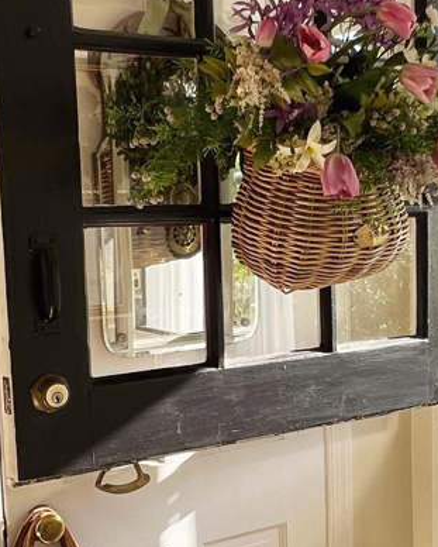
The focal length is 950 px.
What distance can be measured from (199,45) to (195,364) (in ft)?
1.79

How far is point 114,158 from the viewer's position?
1.61 meters

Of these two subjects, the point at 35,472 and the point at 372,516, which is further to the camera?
the point at 372,516

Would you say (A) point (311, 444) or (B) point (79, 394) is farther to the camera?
(A) point (311, 444)

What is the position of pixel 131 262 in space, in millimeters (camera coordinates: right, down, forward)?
(-146, -16, 1628)

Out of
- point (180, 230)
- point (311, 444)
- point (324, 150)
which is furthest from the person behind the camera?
point (311, 444)

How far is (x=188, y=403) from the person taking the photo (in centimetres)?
164

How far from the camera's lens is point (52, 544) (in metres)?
1.81

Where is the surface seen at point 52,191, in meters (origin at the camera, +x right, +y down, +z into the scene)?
(-0.26, -0.13, 1.51)

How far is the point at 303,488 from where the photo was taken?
6.93 feet

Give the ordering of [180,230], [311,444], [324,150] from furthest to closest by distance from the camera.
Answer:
1. [311,444]
2. [180,230]
3. [324,150]

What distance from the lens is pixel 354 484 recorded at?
7.15ft

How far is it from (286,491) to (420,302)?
0.53 meters

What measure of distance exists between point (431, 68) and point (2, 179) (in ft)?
2.20

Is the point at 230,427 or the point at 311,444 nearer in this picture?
the point at 230,427

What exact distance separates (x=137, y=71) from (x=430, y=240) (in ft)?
2.28

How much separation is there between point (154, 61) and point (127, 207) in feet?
0.83

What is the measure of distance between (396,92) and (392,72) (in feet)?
0.10

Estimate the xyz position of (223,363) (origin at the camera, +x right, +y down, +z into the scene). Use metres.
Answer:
(0.01, 0.16, 1.69)

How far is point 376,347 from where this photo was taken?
186 centimetres

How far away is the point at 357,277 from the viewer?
5.37ft

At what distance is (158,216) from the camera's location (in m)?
1.63

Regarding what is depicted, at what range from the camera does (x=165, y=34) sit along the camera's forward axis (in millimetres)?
1638
